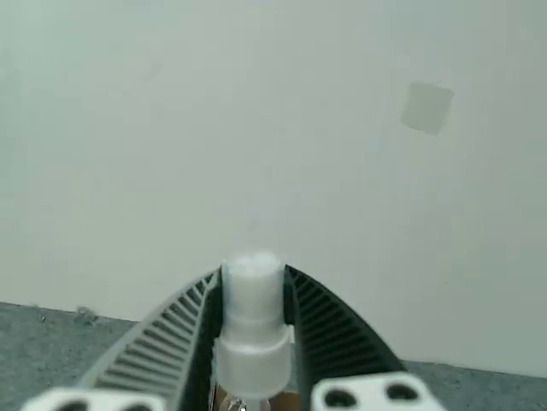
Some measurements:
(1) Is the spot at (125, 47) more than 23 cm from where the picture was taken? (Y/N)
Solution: Y
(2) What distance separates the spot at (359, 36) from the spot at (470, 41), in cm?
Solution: 13.8 cm
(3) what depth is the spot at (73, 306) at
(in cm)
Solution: 57.3 cm
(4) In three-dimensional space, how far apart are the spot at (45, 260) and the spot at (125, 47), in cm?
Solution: 31.5 cm
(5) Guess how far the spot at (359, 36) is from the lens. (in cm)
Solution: 49.0 cm
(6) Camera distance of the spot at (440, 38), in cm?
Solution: 48.7 cm
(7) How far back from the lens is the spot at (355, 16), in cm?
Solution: 48.4 cm
